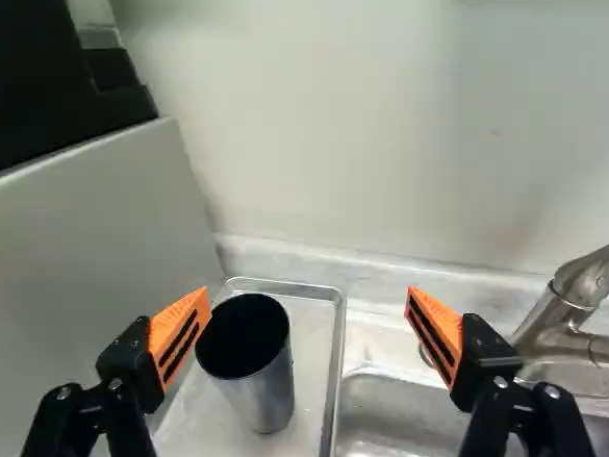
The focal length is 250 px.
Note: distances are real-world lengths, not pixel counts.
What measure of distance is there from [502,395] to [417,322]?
64mm

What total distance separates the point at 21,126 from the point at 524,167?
0.50 m

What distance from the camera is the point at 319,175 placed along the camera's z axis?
0.38m

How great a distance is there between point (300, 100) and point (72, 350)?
35.9cm

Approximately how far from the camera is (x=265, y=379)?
21.7 centimetres

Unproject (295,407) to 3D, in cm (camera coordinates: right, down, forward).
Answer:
(-1.3, 24.6, 33.3)

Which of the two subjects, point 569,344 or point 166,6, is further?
point 166,6

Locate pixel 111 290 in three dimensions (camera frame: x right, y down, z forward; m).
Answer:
(-0.195, 0.063, 0.247)

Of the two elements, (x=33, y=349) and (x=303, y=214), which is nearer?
(x=33, y=349)

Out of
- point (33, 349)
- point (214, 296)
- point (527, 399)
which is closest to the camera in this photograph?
point (527, 399)

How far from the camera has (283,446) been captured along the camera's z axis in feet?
0.97

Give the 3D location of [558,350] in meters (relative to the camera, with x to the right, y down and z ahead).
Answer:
(0.282, 0.135, 0.264)

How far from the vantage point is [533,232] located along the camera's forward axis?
348mm

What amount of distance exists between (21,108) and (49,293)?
0.464 ft

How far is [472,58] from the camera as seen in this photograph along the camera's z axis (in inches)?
10.37

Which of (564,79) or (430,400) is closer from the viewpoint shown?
(564,79)

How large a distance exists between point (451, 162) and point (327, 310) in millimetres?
302

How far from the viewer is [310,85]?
0.32 metres

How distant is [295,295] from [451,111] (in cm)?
37.4

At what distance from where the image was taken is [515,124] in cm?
28.5

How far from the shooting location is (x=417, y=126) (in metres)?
0.31

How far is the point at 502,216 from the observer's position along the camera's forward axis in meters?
0.35

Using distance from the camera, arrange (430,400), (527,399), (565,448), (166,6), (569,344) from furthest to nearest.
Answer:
(430,400)
(166,6)
(569,344)
(527,399)
(565,448)
